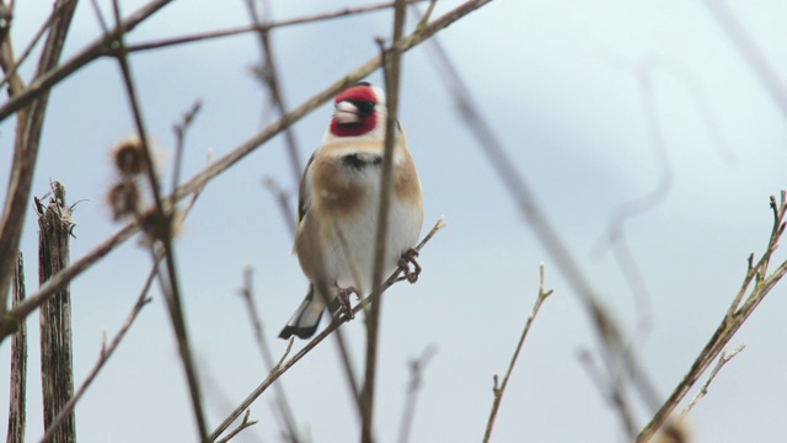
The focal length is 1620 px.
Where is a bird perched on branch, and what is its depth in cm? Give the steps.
Position in the image: (353, 208)
Edge pixels: (309, 336), (378, 87)
Size in the image = sqrt((378 - 309)**2 + (336 - 87)**2) = 258 px
True size ~ 11.0 cm
Distance from the camera = focal length * true size / size in the image = 1620 * 11.0 / 258 = 69.1 cm
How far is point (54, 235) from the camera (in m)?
0.482
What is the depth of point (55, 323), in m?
0.465
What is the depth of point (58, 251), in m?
0.478
